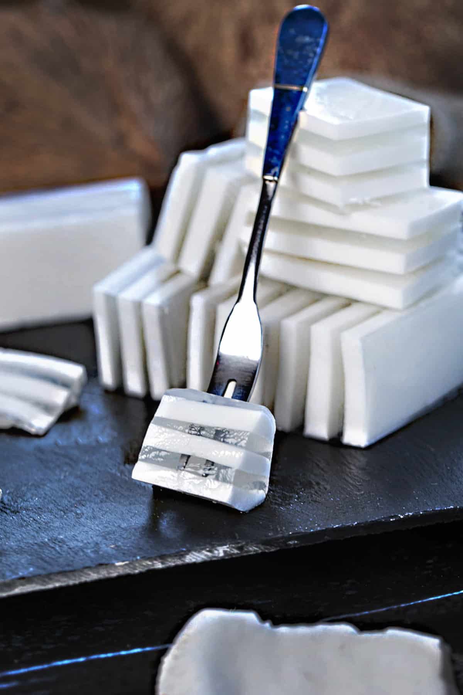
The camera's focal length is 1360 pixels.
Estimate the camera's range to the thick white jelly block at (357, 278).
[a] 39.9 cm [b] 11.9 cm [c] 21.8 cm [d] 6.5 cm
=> a
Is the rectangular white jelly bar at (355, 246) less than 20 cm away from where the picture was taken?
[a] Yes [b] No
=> b
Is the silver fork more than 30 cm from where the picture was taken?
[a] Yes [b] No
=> a
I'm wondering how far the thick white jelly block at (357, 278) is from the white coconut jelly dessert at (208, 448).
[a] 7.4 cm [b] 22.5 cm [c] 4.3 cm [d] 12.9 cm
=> a
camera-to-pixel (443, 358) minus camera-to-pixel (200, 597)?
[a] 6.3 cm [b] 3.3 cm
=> a
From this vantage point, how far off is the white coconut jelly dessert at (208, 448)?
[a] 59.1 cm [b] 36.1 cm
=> b
